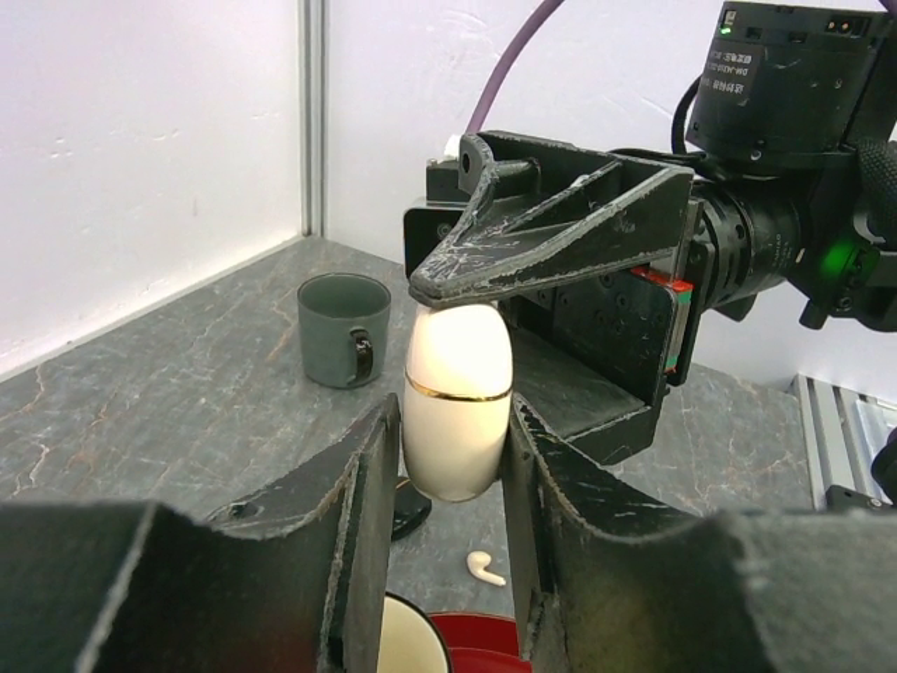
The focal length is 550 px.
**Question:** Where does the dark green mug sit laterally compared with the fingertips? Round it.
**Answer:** Left 3 inches.

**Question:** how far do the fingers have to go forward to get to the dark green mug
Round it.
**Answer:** 10 inches.

